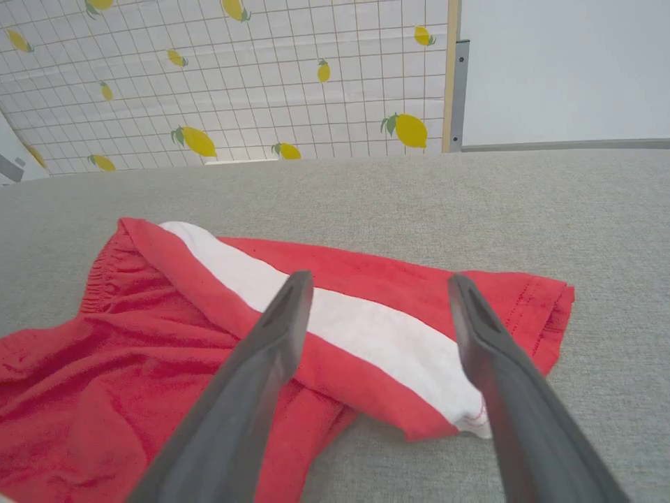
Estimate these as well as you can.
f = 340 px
distance the surface at (204, 344) to the surface at (324, 462): 0.091 m
distant one of the surface at (258, 235), the surface at (407, 63): the surface at (407, 63)
the surface at (227, 133) or the surface at (435, 170) nearer camera: the surface at (435, 170)
line length the surface at (123, 297) to the surface at (227, 133): 0.826 m
